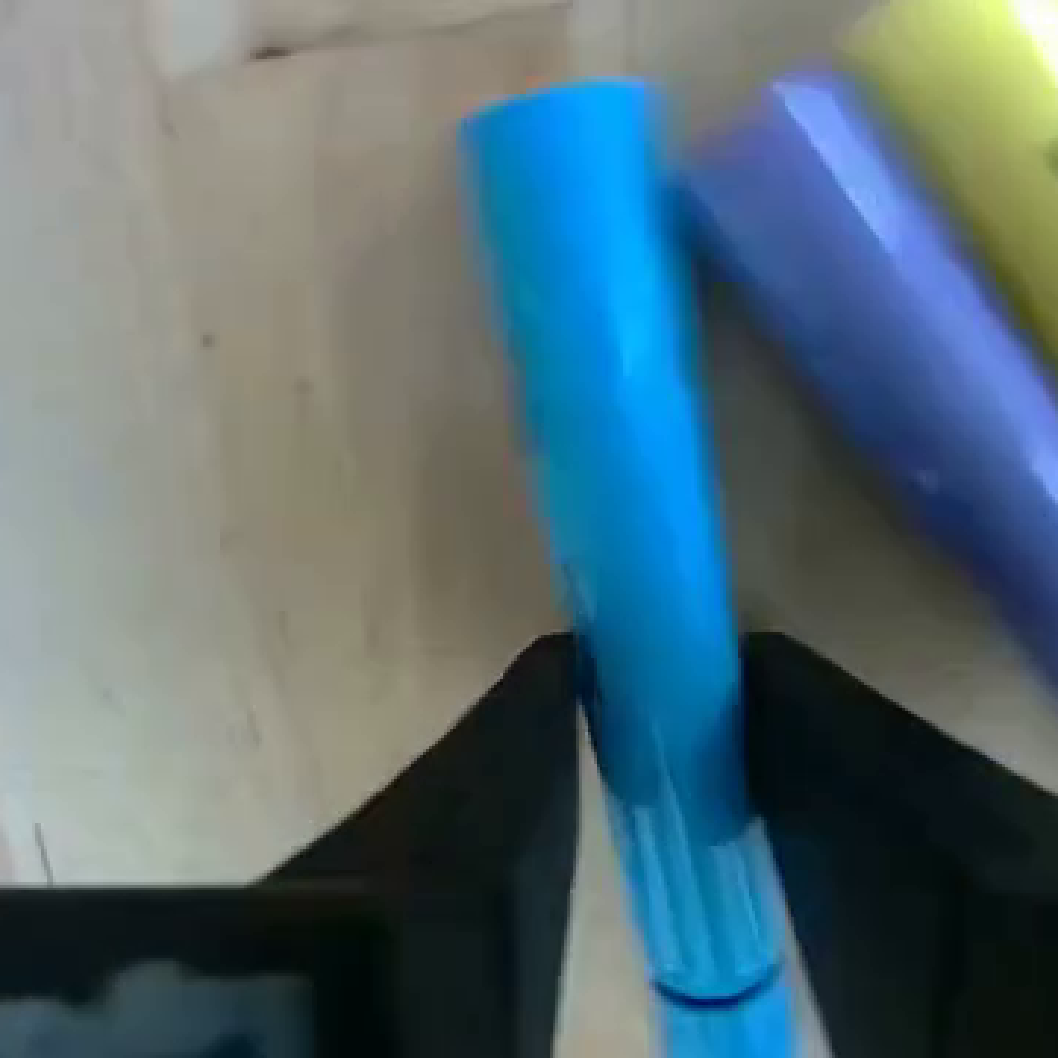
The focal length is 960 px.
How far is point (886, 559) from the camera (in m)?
0.10
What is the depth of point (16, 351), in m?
0.10
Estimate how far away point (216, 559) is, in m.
0.11
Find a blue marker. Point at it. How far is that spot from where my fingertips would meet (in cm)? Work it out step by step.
Where the fingertips would meet: pixel (681, 684), depth ~ 10.9 cm
Blue marker: pixel (568, 186), depth ~ 8.0 cm
Ahead = object depth - fingertip depth = 8.0 - 10.9 = -2.9 cm
Right of the fingertips ~ -1.2 cm
Down from the fingertips ~ -4.6 cm
Total distance = sqrt(ahead**2 + right**2 + down**2) = sqrt((-2.9)**2 + (-1.2)**2 + (-4.6)**2) = 5.6 cm
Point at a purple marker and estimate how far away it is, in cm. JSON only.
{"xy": [821, 224], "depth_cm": 7.5}
